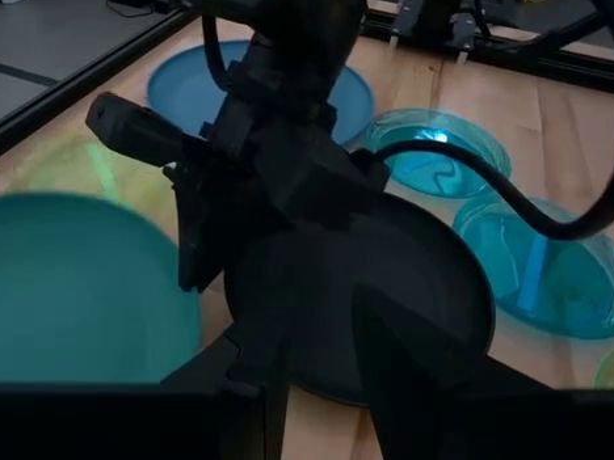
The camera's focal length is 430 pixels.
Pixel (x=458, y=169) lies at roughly 46.1 centimetres from the camera.
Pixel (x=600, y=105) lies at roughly 60.6 centimetres from the camera.
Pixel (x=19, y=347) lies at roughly 26.6 centimetres from the camera.
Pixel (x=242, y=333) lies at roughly 7.5 centimetres from the camera.
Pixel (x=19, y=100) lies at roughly 202.3 centimetres from the camera.
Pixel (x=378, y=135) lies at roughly 48.3 centimetres from the camera.
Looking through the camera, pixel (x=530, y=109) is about 57.7 centimetres away.
